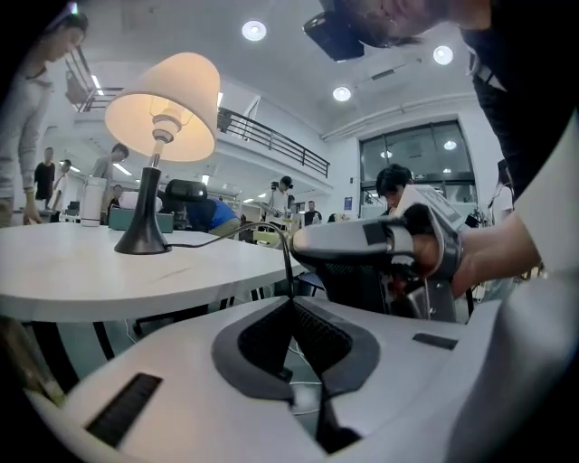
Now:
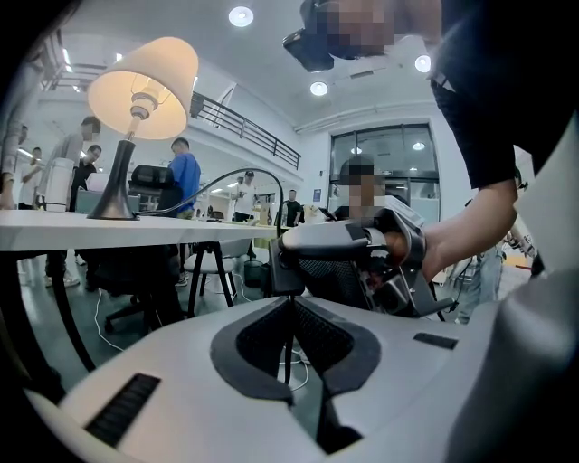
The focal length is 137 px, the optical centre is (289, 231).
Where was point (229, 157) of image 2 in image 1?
[259, 169]
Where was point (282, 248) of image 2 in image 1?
moved
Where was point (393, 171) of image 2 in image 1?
[427, 174]
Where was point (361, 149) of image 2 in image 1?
[391, 153]
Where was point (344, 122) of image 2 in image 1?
[371, 126]
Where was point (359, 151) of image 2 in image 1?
[389, 155]
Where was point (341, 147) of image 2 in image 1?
[370, 152]
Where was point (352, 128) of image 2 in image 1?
[380, 132]
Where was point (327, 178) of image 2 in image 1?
[357, 185]
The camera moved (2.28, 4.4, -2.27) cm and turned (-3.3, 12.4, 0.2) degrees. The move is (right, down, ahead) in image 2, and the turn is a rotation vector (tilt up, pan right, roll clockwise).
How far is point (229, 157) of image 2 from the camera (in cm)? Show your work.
Same point in image 1: (259, 169)
Lens distortion: too large to triangulate
Estimated depth ≈ 308.8 cm
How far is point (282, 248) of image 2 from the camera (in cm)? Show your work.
Same point in image 1: it moved, so can't triangulate
Estimated depth ≈ 11.9 cm
